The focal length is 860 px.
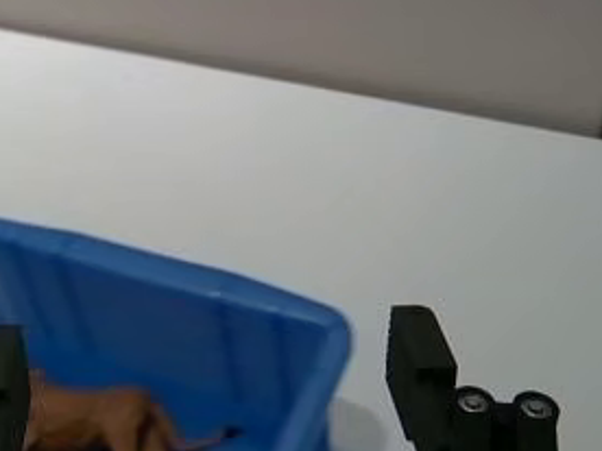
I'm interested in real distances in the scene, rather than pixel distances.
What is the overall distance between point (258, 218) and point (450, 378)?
1.002 ft

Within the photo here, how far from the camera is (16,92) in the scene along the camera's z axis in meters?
0.56

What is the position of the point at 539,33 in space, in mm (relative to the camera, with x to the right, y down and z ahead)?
(128, -104, 476)

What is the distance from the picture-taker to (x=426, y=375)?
16.6 cm

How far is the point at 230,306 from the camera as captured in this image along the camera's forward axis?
334 mm

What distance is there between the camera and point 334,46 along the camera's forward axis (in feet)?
1.75

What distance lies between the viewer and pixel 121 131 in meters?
0.52

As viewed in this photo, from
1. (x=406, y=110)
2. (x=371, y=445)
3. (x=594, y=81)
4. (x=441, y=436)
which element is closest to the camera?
(x=441, y=436)

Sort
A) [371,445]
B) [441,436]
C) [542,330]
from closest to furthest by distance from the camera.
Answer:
[441,436], [371,445], [542,330]

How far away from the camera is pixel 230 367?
36.2 cm

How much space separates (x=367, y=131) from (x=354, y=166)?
1.20 inches

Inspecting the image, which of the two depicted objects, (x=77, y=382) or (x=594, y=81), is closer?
(x=77, y=382)

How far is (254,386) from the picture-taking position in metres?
0.36

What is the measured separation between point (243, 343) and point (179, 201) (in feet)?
0.50

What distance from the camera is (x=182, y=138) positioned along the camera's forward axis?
516 mm

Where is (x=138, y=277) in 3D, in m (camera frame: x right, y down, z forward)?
(-0.065, 0.021, 0.343)

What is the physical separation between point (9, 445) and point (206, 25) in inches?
17.41

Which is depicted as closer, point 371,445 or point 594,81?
point 371,445

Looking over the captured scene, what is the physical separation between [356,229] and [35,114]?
229mm

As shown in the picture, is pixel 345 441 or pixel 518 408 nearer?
pixel 518 408

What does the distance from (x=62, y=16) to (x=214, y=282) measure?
34.5 cm

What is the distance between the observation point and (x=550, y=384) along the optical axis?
390 mm

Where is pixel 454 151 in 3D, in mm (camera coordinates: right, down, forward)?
(85, -42, 495)
